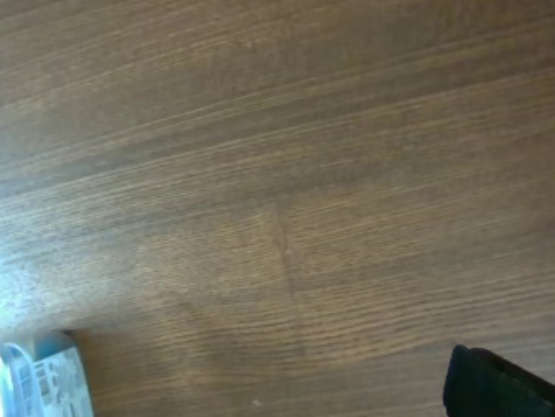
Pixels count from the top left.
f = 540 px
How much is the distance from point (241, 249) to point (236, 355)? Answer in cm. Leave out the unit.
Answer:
6
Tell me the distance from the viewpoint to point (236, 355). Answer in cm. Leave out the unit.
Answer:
33
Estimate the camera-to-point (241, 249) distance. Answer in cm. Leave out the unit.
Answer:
33
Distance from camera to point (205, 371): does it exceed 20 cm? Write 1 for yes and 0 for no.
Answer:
1
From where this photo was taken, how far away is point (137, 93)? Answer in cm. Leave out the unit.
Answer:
35
